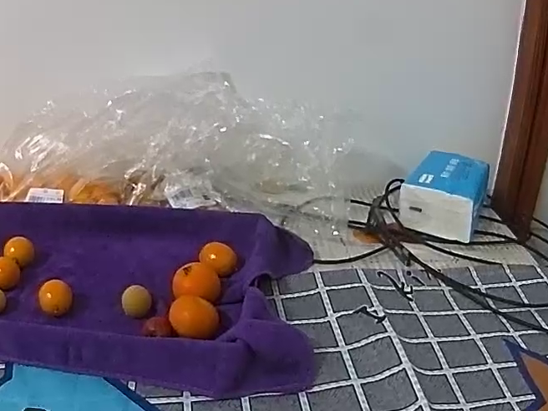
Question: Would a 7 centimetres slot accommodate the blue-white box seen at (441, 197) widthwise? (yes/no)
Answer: no

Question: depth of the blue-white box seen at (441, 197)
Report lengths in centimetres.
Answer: The depth is 55.8 centimetres.

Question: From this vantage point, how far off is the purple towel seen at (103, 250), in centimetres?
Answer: Roughly 51.9 centimetres from the viewpoint.

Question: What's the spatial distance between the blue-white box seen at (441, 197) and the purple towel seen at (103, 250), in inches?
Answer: It's about 14.7 inches.

